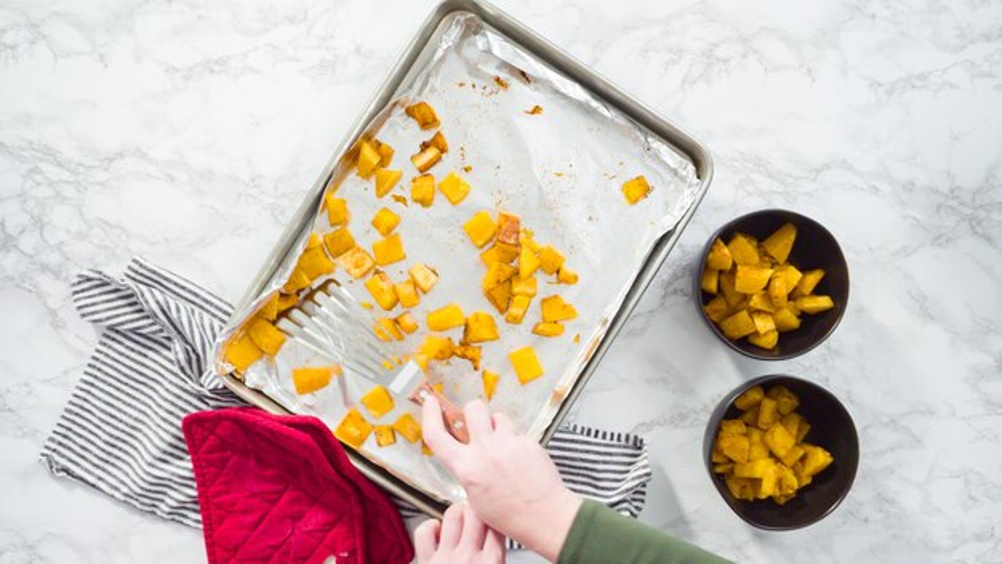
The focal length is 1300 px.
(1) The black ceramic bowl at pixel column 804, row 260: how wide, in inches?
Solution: roughly 5.2 in
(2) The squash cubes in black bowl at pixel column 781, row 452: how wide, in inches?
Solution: roughly 5.3 in
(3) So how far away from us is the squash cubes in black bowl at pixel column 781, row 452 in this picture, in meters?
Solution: 1.112 m, roughly.
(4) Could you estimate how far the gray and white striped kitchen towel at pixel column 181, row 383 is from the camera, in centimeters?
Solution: Around 115.6 cm.
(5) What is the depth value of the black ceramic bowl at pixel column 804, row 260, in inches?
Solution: 44.9 in.
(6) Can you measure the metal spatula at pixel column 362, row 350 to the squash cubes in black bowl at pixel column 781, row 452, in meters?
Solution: It's about 0.367 m.
